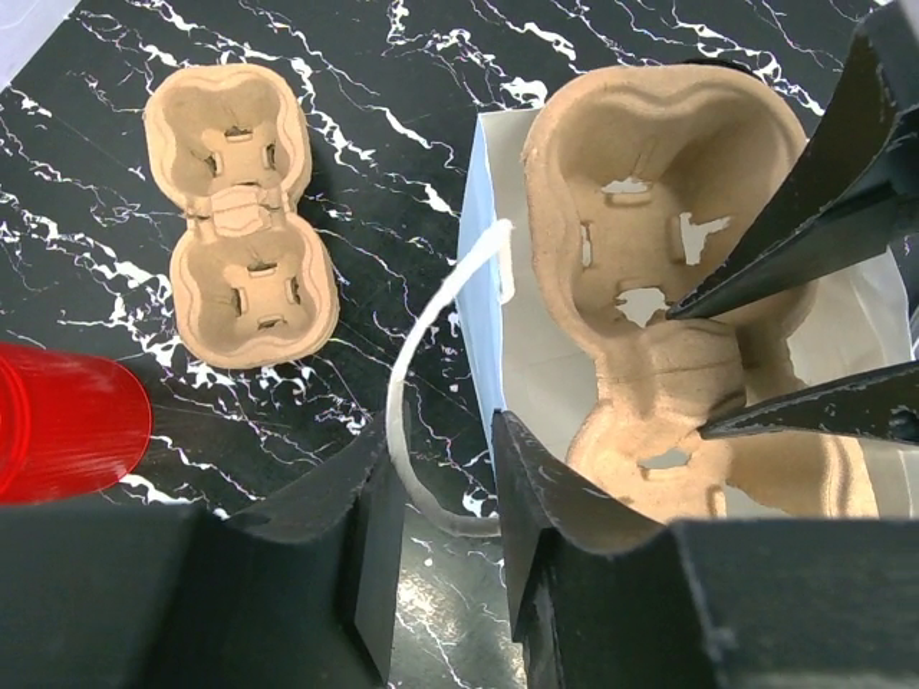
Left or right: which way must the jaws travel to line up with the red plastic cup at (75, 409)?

left

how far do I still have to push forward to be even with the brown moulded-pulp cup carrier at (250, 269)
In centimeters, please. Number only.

24.1

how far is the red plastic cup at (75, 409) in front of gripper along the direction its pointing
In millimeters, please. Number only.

111

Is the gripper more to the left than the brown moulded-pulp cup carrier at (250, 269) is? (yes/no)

no

